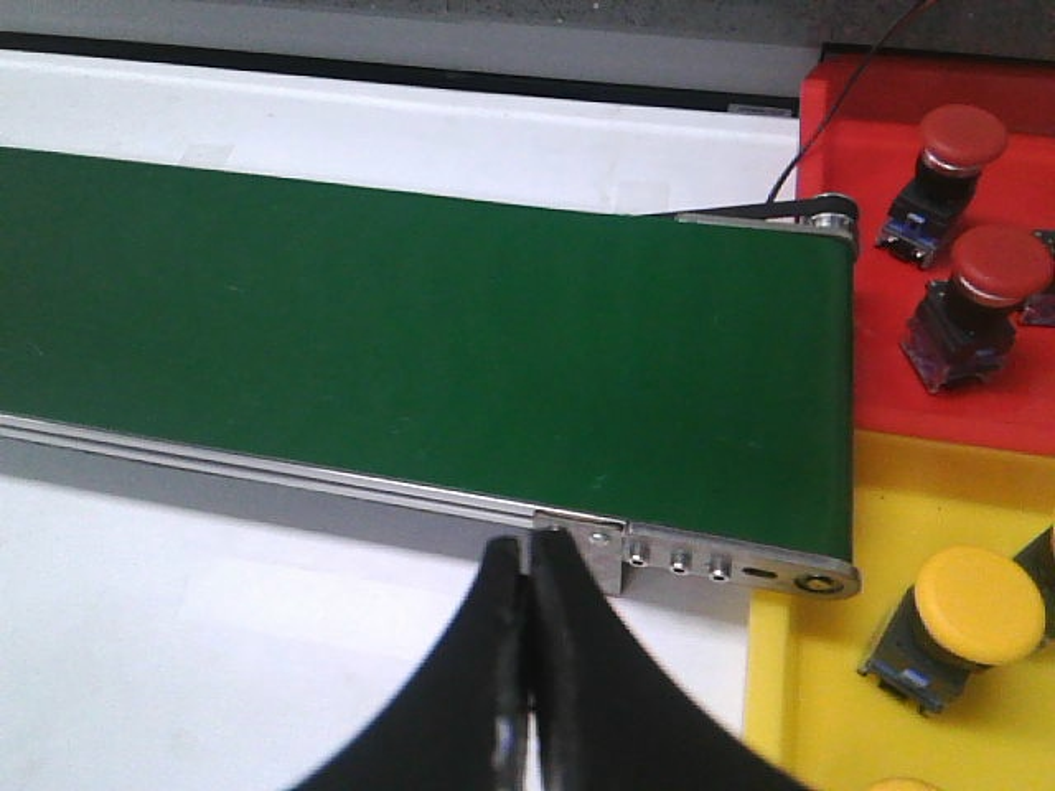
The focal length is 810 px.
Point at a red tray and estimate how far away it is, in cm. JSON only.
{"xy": [866, 152], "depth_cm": 48.1}
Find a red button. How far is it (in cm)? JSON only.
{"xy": [965, 135], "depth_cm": 37.2}
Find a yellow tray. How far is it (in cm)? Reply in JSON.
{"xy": [821, 720], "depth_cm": 31.1}
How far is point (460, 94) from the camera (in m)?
0.538
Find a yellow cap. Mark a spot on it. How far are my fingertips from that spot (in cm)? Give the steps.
Where the fingertips would meet: at (543, 599), depth ≈ 11.7 cm
Yellow cap: at (979, 605), depth ≈ 25.6 cm
Ahead = object depth − fingertip depth = 25.6 − 11.7 = 13.9 cm
Right of the fingertips ≈ 14.0 cm
Down from the fingertips ≈ 4.0 cm
Straight-line distance = √(ahead² + right² + down²) = √(13.9² + 14.0² + 4.0²) = 20.1 cm
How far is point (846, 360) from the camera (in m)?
0.322
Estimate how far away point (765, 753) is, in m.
0.282
